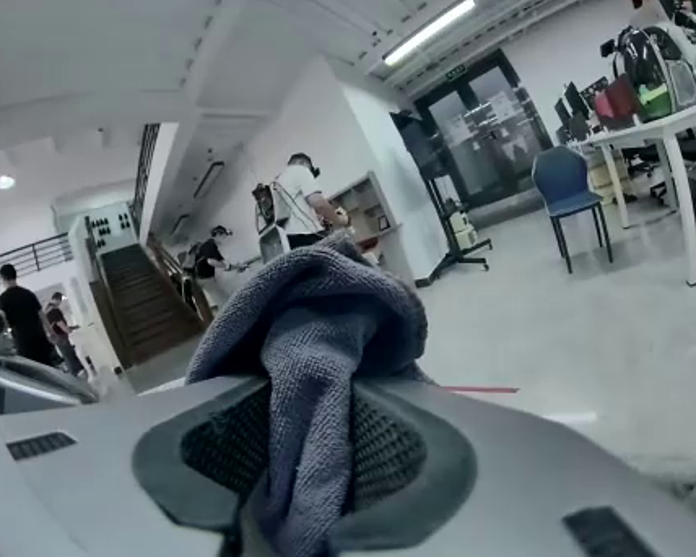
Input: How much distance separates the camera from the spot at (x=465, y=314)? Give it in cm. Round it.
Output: 180 cm
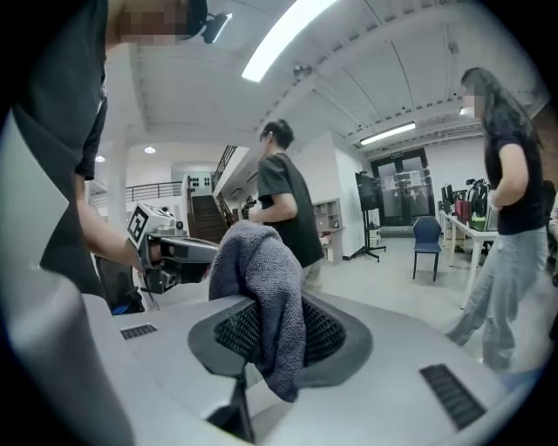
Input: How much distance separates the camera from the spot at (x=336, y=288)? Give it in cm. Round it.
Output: 175 cm
